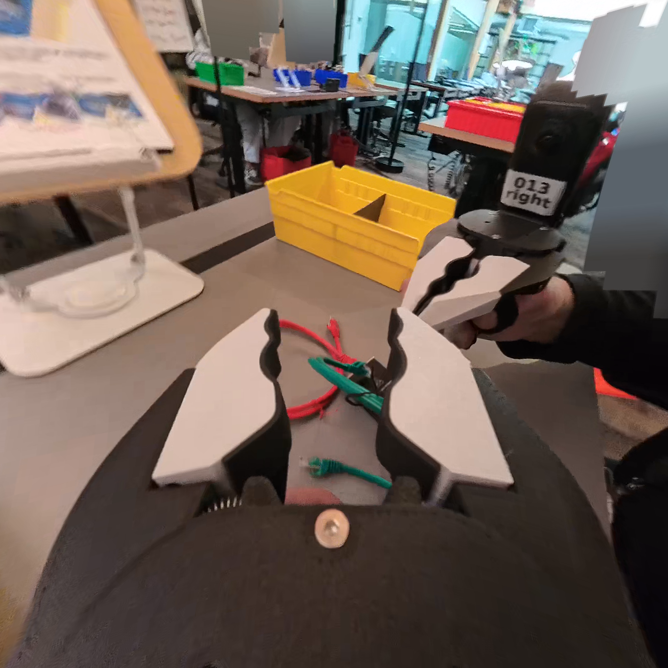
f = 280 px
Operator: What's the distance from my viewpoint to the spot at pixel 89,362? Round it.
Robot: It's roughly 12 inches from the lens.
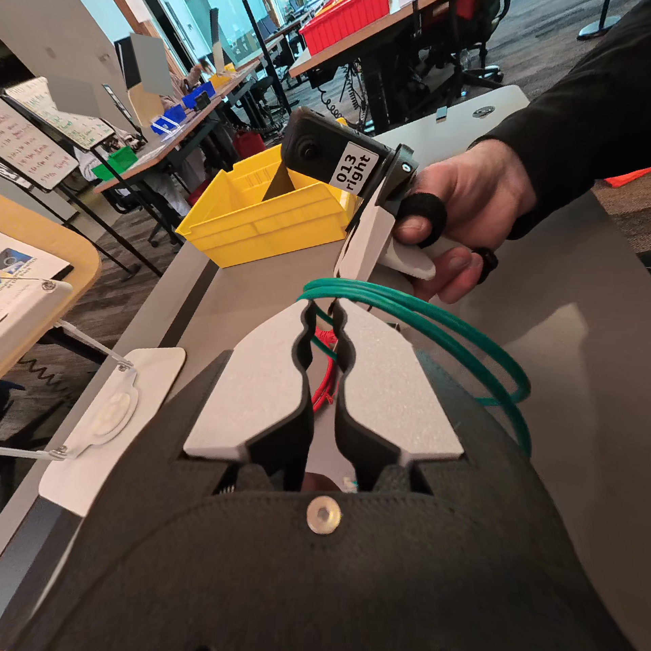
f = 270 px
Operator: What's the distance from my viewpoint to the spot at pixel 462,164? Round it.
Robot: It's roughly 8 inches from the lens.
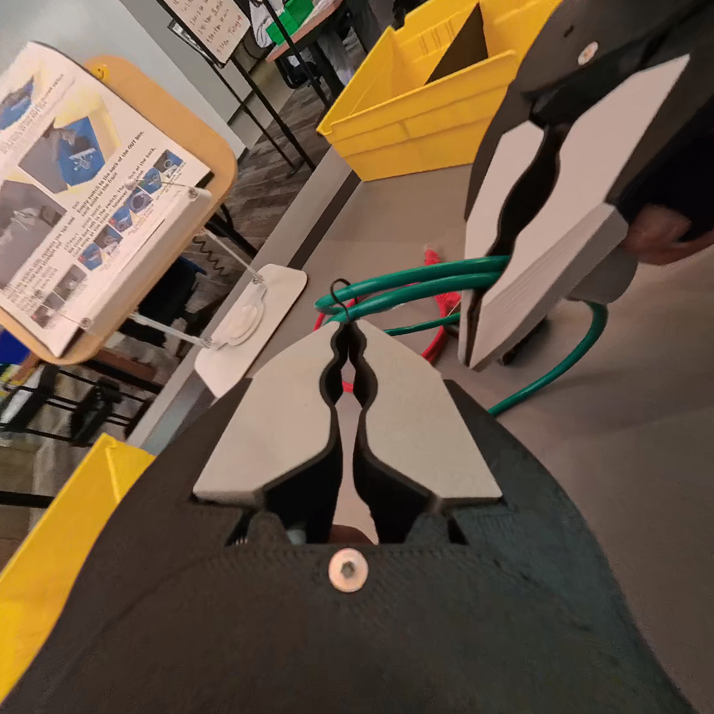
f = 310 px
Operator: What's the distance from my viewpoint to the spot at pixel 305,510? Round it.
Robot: It's roughly 3 inches from the lens.
